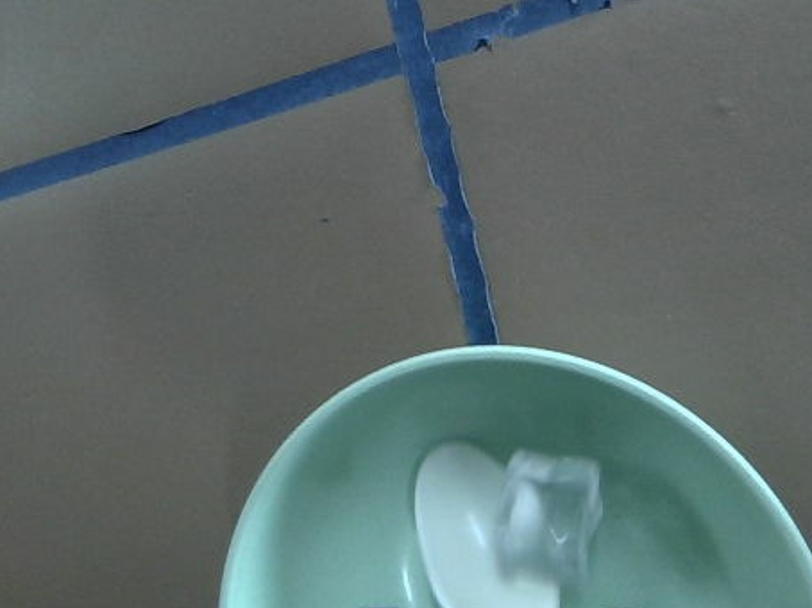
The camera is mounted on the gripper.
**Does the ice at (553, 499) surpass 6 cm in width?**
no

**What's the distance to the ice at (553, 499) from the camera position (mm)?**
215 mm

